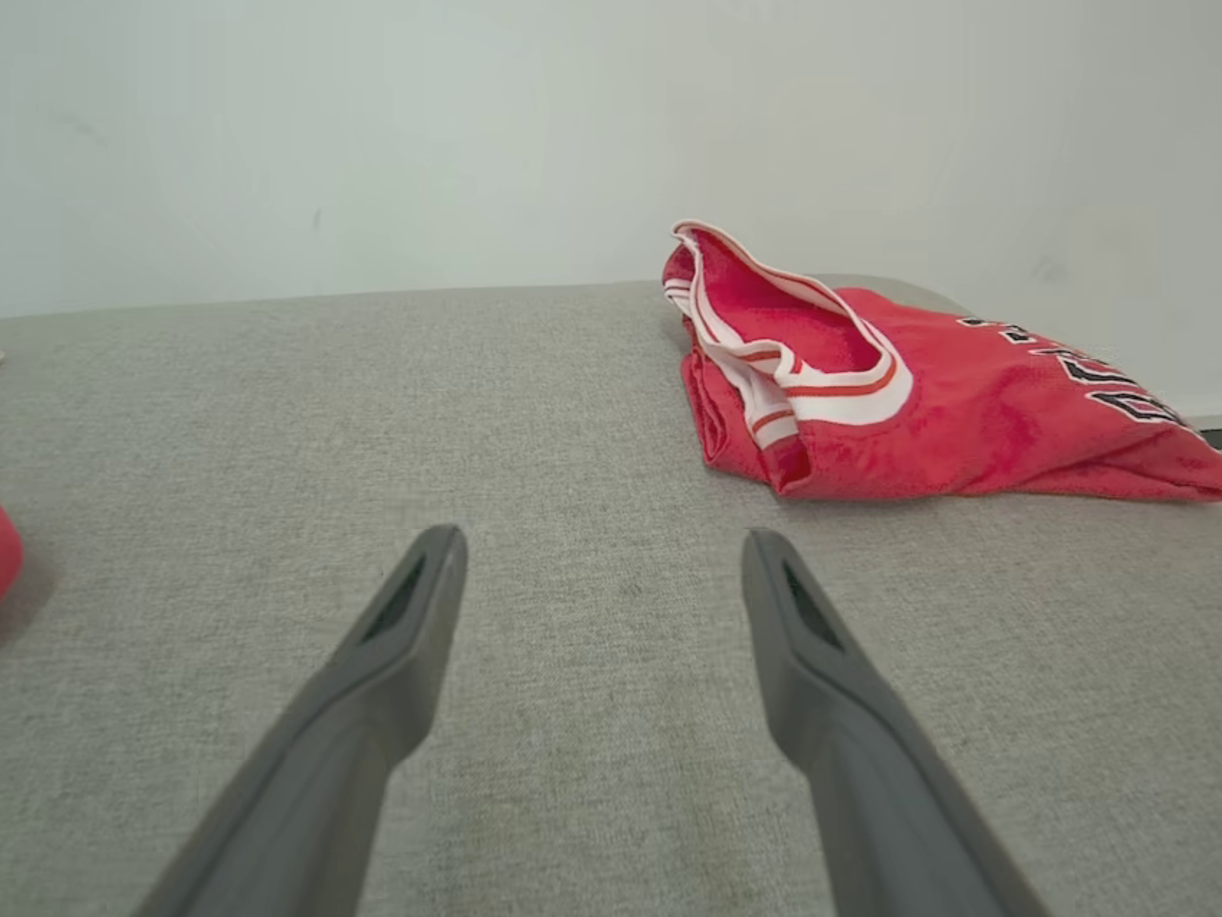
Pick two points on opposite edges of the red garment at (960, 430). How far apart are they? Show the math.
Physical span: about 19.4 cm
Endpoints: (692, 343), (1173, 500)
Span in pixels = sqrt((1173 - 692)^2 + (500 - 343)^2) = 506 px
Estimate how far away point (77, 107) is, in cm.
50.2
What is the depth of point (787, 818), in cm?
16.7
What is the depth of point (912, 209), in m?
0.649
